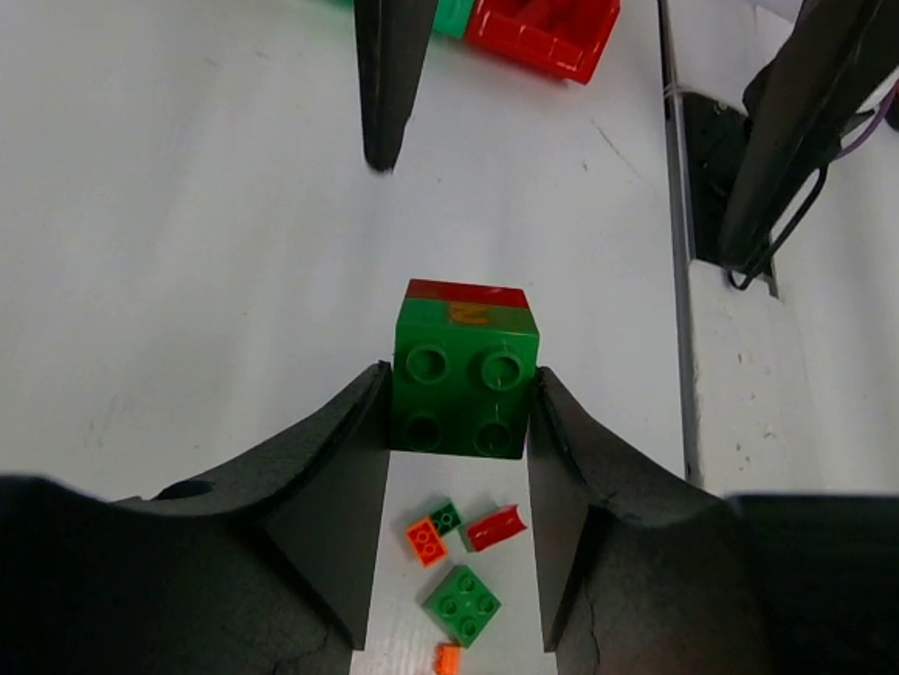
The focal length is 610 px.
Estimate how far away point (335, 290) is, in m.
0.406
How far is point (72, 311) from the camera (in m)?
0.341
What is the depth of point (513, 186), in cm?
49.9
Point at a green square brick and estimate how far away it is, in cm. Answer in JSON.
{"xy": [462, 604], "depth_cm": 34.4}
